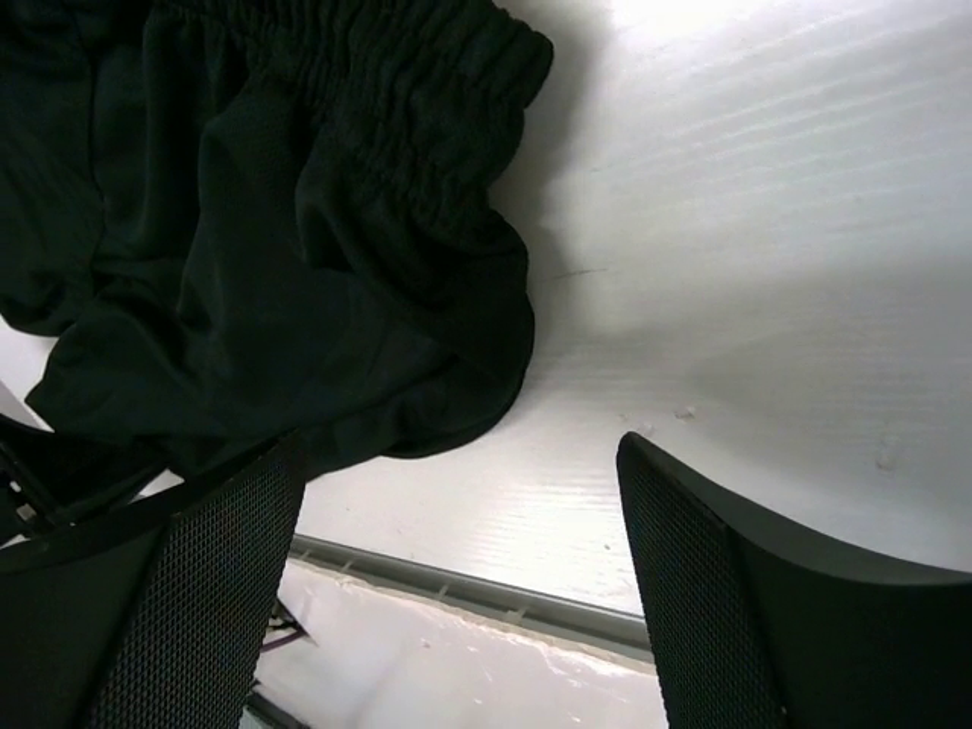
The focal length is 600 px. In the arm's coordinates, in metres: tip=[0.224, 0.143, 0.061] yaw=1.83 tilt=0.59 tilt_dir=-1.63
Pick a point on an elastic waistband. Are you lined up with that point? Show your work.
Elastic waistband: pixel (410, 107)
Spot straight below the gripper: (557, 341)
Error right in the image ≈ -0.030 m
Error up in the image ≈ 0.069 m
Image right, in the arm's axes = (cos(yaw), sin(yaw)) = (cos(1.83), sin(1.83)) = (-0.256, 0.967)
Image up, in the arm's axes = (-sin(yaw), cos(yaw)) = (-0.967, -0.256)
Move = error right × image right + error up × image up = -0.030 × (-0.256, 0.967) + 0.069 × (-0.967, -0.256) = (-0.059, -0.047) m
Goal = tip + move = (0.224, 0.143) + (-0.059, -0.047) = (0.165, 0.096) m
Length of the move = √((-0.059)² + (-0.047)²) = 0.075 m
Lined up (within 0.02 m)? 0.075 ≥ 0.02, so no
